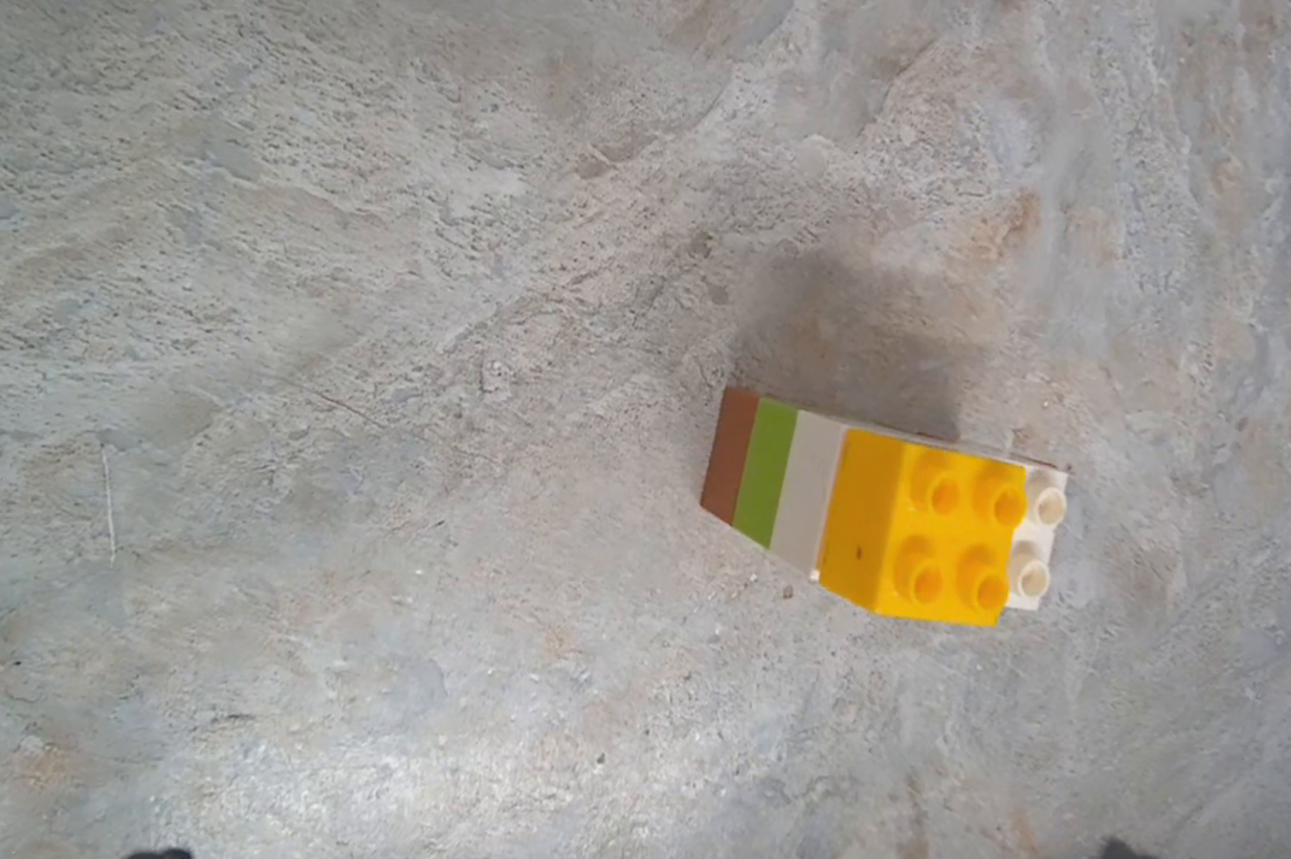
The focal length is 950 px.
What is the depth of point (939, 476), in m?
0.179
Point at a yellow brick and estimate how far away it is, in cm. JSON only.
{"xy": [924, 511], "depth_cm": 17.9}
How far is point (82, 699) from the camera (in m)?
0.202
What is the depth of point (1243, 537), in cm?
32.0
